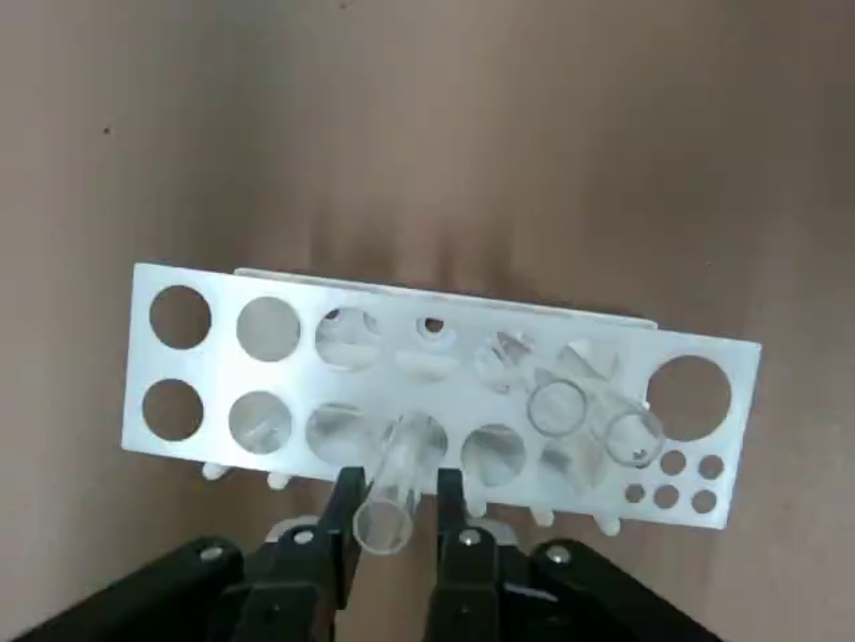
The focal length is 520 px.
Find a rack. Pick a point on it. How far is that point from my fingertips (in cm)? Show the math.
Where the fingertips would meet: pixel (402, 496), depth: about 15.6 cm
Rack: pixel (175, 368), depth: about 18.3 cm
Forward = object depth - fingertip depth = 18.3 - 15.6 = 2.7 cm
Right of the fingertips: about -8.2 cm
Down from the fingertips: about -3.6 cm
Total distance = sqrt(forward^2 + right^2 + down^2) = sqrt(2.7^2 + (-8.2)^2 + (-3.6)^2) = 9.4 cm
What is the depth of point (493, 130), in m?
0.266
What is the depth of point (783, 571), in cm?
28.5
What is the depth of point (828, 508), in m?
0.280
